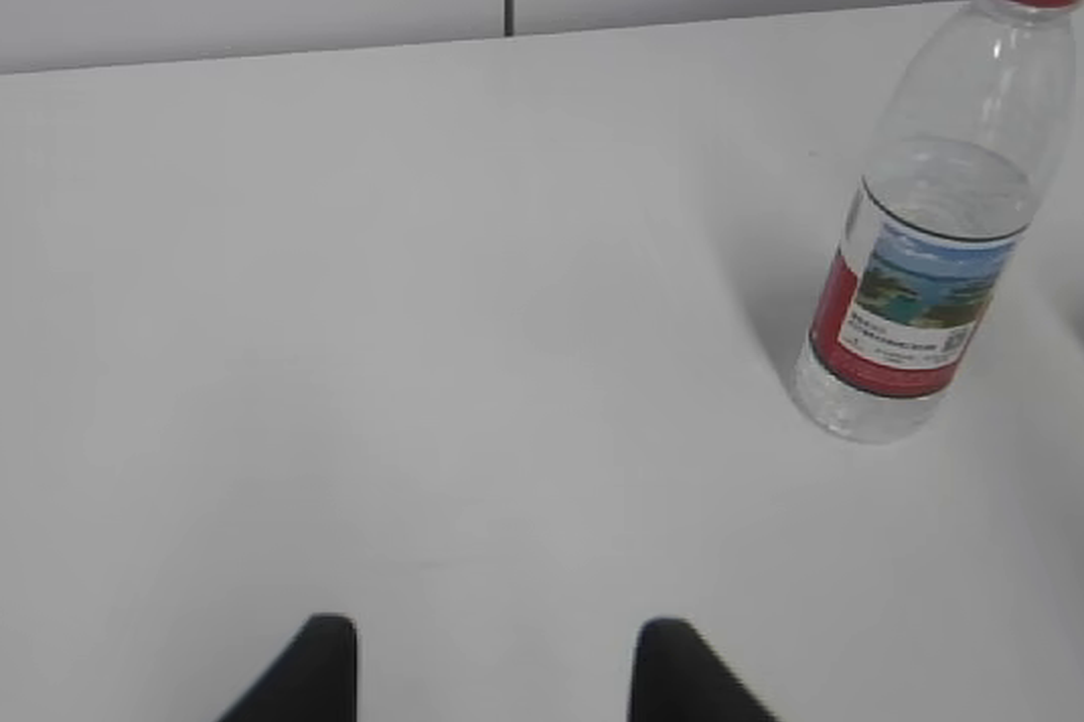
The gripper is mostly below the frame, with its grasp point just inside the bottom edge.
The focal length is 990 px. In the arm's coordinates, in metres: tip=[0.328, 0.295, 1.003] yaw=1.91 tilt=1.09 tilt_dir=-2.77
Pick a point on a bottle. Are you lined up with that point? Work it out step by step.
Bottle: pixel (931, 211)
Going straight down, the gripper lands: below the image
Offset right in the image: about 0.149 m
Offset up in the image: about 0.236 m
Image right, in the arm's axes = (cos(yaw), sin(yaw)) = (cos(1.91), sin(1.91)) = (-0.333, 0.943)
Image up, in the arm's axes = (-sin(yaw), cos(yaw)) = (-0.943, -0.333)
Move = offset right * image right + offset up * image up = 0.149 * (-0.333, 0.943) + 0.236 * (-0.943, -0.333) = (-0.272, 0.062) m
Target = tip + move = (0.328, 0.295) + (-0.272, 0.062) = (0.056, 0.357) m
Distance to move = sqrt((-0.272)^2 + 0.062^2) = 0.279 m
Lined up (within 0.02 m)? 0.279 >= 0.02, so no
